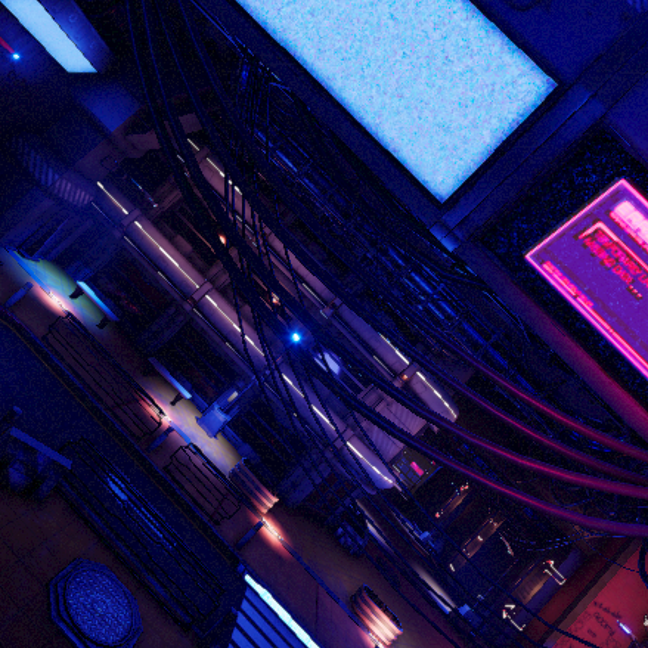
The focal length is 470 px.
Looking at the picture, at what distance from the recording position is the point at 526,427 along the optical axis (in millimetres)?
4689

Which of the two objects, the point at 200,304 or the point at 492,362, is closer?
the point at 492,362

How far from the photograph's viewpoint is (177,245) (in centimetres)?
2402

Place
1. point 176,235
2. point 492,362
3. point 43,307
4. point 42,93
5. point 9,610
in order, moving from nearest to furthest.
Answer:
point 9,610 < point 492,362 < point 43,307 < point 42,93 < point 176,235

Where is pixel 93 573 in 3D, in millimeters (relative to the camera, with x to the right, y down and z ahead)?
(-4674, 5033, 10179)

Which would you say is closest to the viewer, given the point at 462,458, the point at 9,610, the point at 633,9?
the point at 633,9

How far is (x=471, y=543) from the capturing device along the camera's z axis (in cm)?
4193

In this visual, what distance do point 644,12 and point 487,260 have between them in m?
2.22

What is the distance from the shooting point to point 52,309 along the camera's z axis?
19.0 m

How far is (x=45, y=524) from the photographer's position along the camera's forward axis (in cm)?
1028

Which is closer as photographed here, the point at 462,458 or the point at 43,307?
the point at 43,307

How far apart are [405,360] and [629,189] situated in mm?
19649

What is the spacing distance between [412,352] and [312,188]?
1278 centimetres

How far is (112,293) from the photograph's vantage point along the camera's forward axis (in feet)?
79.8

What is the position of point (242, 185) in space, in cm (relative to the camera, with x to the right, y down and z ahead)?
(-83, -144, 478)

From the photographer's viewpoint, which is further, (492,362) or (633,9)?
(492,362)

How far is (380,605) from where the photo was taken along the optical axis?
66.9ft

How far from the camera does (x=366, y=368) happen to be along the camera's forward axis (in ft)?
14.5

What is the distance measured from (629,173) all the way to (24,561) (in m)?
11.2

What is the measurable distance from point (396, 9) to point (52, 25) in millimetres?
18636

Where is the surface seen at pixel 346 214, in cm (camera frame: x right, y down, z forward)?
(79, -386, 1623)

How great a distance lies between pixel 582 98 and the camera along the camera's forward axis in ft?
11.0

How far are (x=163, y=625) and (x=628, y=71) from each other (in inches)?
496
